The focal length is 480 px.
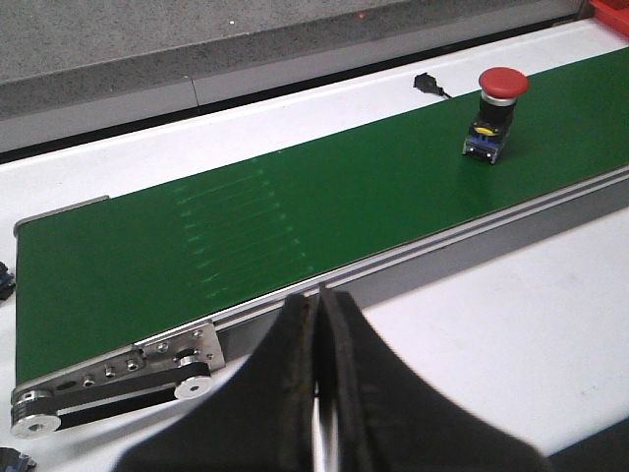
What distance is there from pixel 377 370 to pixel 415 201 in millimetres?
330

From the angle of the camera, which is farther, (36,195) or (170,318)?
(36,195)

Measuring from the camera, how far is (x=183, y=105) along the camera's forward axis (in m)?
0.60

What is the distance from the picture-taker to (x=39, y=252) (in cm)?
38.4

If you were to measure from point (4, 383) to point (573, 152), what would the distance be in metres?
0.51

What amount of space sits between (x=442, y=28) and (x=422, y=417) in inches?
26.29

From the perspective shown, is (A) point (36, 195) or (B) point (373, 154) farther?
(A) point (36, 195)

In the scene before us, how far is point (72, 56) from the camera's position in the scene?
53.2 centimetres

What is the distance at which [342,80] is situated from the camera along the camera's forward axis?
2.155ft

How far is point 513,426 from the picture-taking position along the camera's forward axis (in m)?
0.35

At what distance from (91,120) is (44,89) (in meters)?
0.06

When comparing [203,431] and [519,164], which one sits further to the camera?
[519,164]

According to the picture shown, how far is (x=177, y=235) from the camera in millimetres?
389

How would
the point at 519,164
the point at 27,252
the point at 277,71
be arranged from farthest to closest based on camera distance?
the point at 277,71, the point at 519,164, the point at 27,252

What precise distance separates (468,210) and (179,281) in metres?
0.23

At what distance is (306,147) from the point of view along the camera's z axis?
45.5 centimetres

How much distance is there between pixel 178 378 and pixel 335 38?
43.9 cm

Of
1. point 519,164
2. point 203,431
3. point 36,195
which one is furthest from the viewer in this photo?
point 36,195

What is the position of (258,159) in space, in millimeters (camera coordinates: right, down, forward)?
(-52, -50, 447)

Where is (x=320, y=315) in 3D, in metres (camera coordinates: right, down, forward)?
(0.001, 0.025, 0.117)

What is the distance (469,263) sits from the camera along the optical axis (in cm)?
44.3

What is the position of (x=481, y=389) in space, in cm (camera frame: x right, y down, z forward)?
(12.5, 13.2, 36.6)

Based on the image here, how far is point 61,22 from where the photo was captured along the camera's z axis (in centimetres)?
58.6
